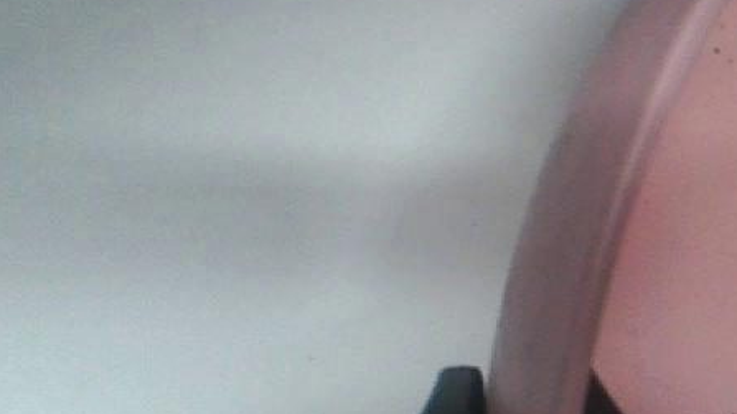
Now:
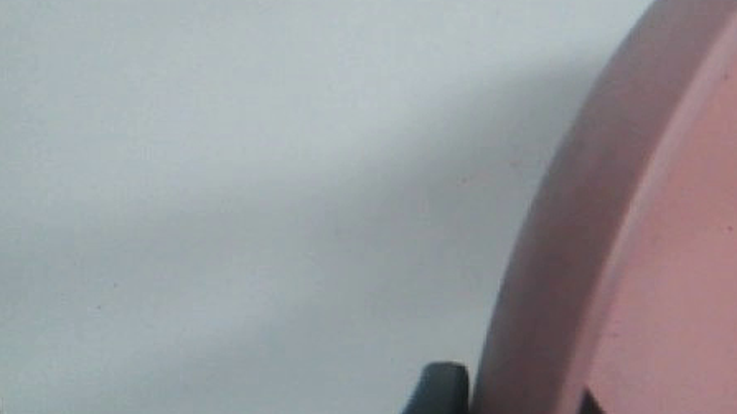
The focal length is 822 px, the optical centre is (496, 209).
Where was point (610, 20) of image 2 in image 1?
out of view
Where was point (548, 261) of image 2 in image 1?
moved
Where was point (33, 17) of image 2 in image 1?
out of view
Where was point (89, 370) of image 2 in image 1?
out of view
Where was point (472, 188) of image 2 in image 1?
out of view
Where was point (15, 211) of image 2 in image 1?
out of view
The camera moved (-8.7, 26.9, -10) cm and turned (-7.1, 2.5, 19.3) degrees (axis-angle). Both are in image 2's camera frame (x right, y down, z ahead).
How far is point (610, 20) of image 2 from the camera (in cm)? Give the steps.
Same point in image 1: out of view, so can't triangulate
Depth ≈ 32.1 cm
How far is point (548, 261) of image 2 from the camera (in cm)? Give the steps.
Same point in image 1: it moved, so can't triangulate
Depth ≈ 9.1 cm
